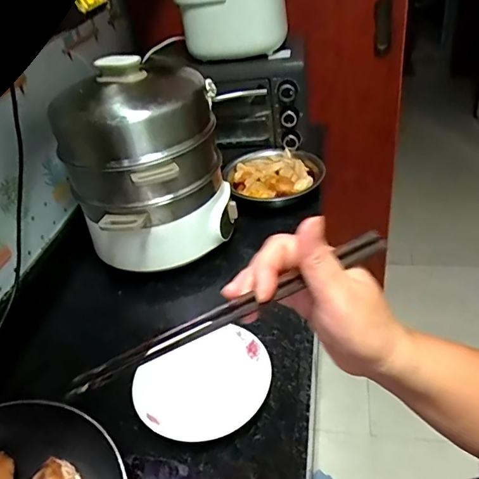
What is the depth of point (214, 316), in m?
0.306
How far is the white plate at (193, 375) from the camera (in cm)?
65.9
